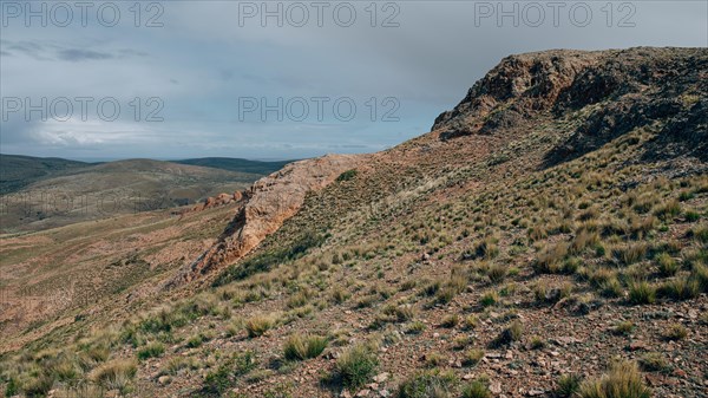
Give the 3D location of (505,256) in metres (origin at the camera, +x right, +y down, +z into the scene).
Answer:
(4.50, 1.72, 11.65)

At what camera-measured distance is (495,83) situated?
43.0 meters

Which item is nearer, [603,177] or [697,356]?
[697,356]

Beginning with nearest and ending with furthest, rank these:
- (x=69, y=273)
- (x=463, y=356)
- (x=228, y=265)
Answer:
(x=463, y=356) < (x=228, y=265) < (x=69, y=273)

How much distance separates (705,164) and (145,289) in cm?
3080

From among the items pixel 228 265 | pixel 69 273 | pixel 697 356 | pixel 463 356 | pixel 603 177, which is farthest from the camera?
pixel 69 273

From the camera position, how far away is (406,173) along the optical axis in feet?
114

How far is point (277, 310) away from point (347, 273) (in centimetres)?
359

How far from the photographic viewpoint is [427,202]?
24328mm

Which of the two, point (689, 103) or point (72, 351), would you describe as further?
point (689, 103)

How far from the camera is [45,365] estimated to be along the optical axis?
1078 centimetres

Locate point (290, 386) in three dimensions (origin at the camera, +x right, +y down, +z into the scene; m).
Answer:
(-1.12, 3.33, 6.97)

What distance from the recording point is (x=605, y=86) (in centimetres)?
3206

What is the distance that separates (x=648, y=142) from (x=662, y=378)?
16.4 metres

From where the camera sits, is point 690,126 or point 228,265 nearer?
point 690,126

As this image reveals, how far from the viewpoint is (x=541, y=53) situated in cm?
4300

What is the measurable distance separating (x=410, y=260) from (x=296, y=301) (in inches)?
182

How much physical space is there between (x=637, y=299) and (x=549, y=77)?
3518 centimetres

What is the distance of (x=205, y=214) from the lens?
197 feet

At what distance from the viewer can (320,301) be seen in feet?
39.2

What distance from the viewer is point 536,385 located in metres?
5.54

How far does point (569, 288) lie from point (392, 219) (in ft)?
53.2

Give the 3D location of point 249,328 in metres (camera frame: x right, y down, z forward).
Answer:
(-2.69, 3.34, 10.10)
